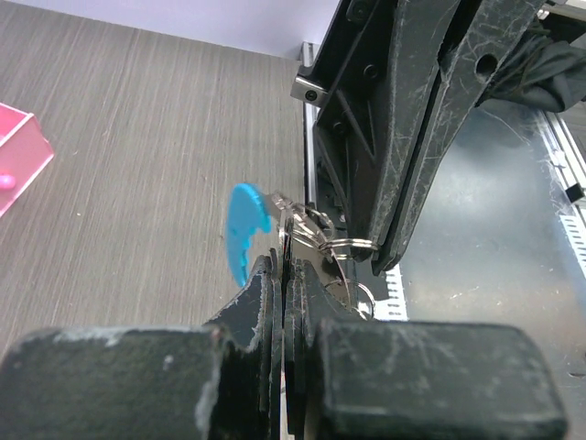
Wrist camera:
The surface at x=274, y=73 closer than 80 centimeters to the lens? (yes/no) Yes.
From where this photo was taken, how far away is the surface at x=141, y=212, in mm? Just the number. 459
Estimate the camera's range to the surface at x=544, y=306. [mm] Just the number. 534
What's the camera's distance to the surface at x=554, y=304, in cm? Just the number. 53.9
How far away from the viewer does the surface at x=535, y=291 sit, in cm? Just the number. 54.3
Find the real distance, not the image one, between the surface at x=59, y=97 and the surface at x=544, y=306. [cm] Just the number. 77.6
